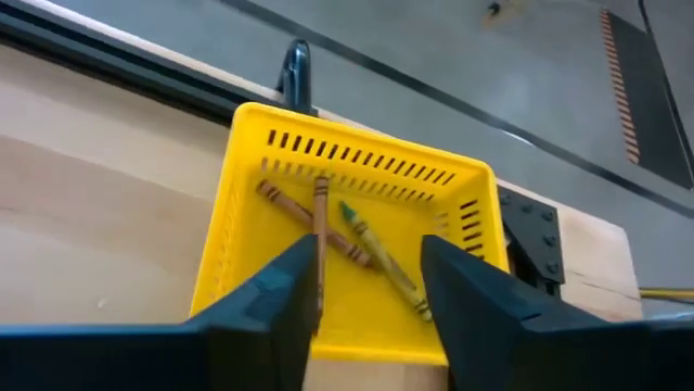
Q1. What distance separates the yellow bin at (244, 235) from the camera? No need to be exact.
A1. 20 centimeters

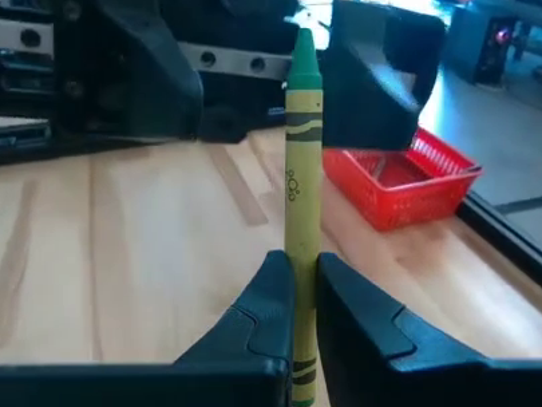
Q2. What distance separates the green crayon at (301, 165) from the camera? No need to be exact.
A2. 10 centimeters

